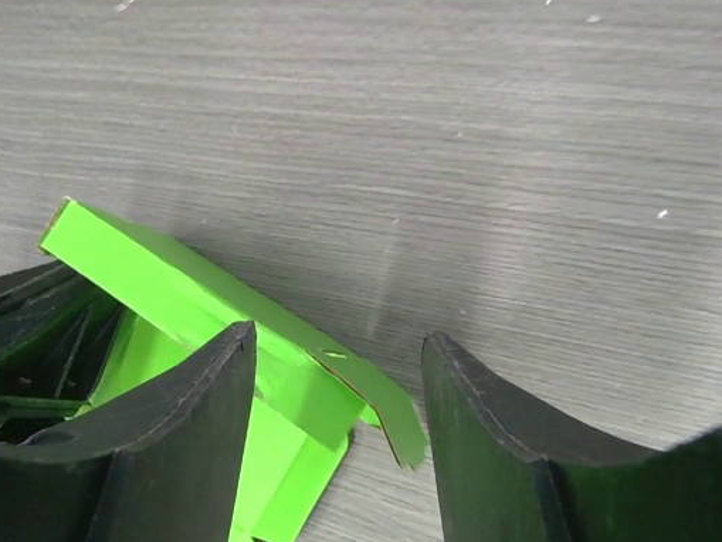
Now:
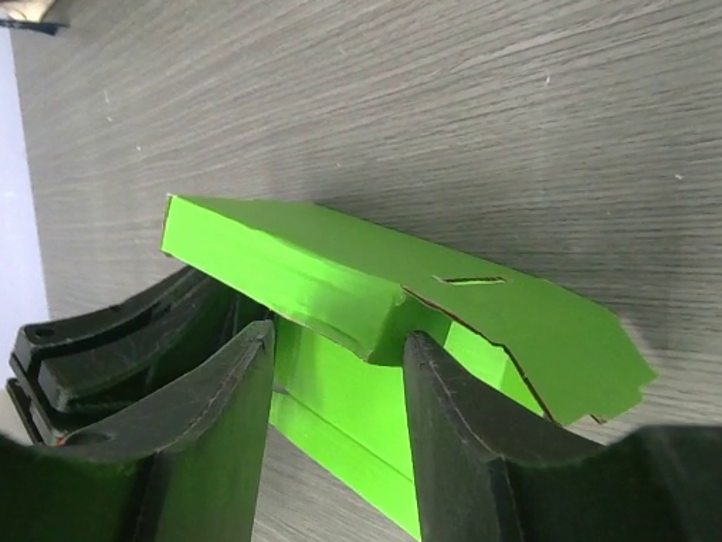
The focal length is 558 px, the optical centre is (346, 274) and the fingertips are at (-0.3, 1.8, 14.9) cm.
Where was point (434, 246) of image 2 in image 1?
[290, 314]
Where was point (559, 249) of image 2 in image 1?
[375, 339]
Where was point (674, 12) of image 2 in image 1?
[482, 210]
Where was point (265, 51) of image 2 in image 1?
[155, 97]
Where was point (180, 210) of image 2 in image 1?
[76, 216]
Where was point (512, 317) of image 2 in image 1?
[371, 389]
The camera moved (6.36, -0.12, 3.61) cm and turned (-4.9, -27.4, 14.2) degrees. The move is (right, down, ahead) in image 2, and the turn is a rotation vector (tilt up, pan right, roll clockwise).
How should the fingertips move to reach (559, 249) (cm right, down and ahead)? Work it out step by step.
Match in image 1: (375, 339)
Lens distortion: small
With the camera's turn undone = (375, 339) rotated by (4.9, 27.4, -14.2) degrees = (681, 250)
Parallax in x = 681 - 559 = 122 px
Pixels from centre = 681 - 346 = 335 px
Depth = (focal length * move right - pixels from centre * move ahead) / parallax = (558 * 6.36 - 335 * 3.61) / 122 = (3548.88 - 1209.35) / 122 = 2339.53 / 122 = 19.2 cm
Right of the camera = (x - centre x) * depth / focal length = (559 - 346) * 19.2 / 558 = 7.3 cm
Down from the camera = (y - centre y) * depth / focal length = (249 - 274) * 19.2 / 558 = -0.9 cm
Offset = (right, down, depth) - fingertips = (7.3, -0.9, 19.2) - (-0.3, 1.8, 14.9) = (7.6, -2.7, 4.3) cm
Between the fingers? no
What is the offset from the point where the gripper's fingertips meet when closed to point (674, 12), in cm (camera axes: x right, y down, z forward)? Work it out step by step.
Match in image 1: (482, 210)
Lens distortion: small
With the camera's turn undone = (482, 210) rotated by (4.9, 27.4, -14.2) degrees = (799, 54)
Parallax in x = 799 - 674 = 125 px
Pixels from centre = 799 - 346 = 453 px
Depth = (focal length * move right - pixels from centre * move ahead) / parallax = (558 * 6.36 - 453 * 3.61) / 125 = (3548.88 - 1635.33) / 125 = 1913.55 / 125 = 15.3 cm
Right of the camera ~ 9.1 cm
Down from the camera ~ -7.3 cm
Offset = (right, down, depth) - fingertips = (9.1, -7.3, 15.3) - (-0.3, 1.8, 14.9) = (9.4, -9.1, 0.4) cm
Between the fingers? no
